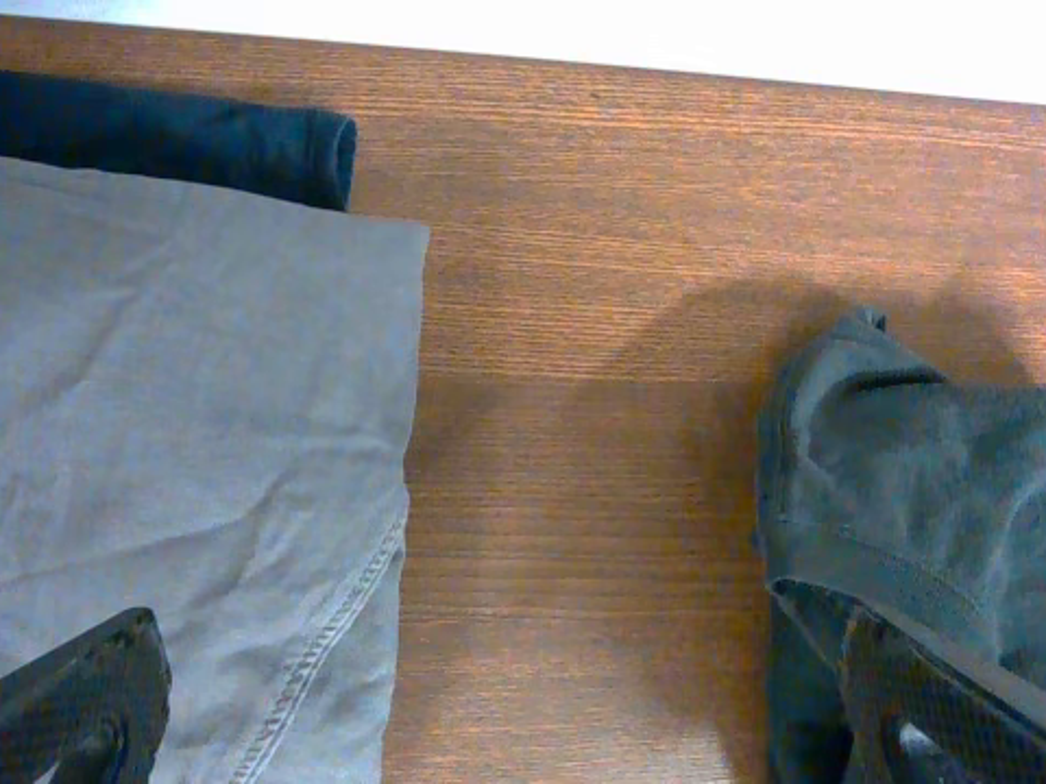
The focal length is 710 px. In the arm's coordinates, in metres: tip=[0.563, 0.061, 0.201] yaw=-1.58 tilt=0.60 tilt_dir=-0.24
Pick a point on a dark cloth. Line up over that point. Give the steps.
Dark cloth: at (959, 497)
Spot straight below the gripper: (433, 533)
Error right in the picture ≈ 0.194 m
Error up in the picture ≈ 0.018 m
Picture right, in the arm's axes = (cos(yaw), sin(yaw)) = (cos(-1.58), sin(-1.58)) = (-0.009, -1.000)
Picture up, in the arm's axes = (-sin(yaw), cos(yaw)) = (1.000, -0.009)
Move = error right × picture right + error up × picture up = 0.194 × (-0.009, -1.000) + 0.018 × (1.000, -0.009) = (0.016, -0.194) m
Target = tip + move = (0.563, 0.061) + (0.016, -0.194) = (0.579, -0.133) m
Length of the move = √(0.016² + (-0.194)²) = 0.195 m
Lined up to begin with (within 0.02 m)? 0.195 ≥ 0.02, so no
